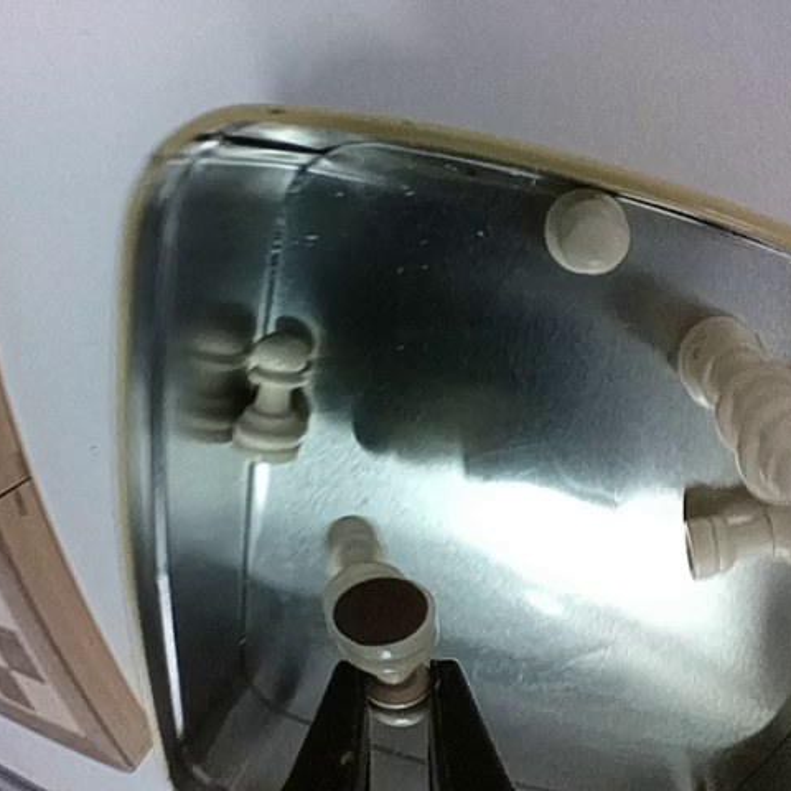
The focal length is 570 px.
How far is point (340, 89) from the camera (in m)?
0.11
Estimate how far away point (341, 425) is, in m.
0.13
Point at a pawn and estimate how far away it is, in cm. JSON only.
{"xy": [272, 427], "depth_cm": 12.2}
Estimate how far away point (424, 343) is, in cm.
12.2
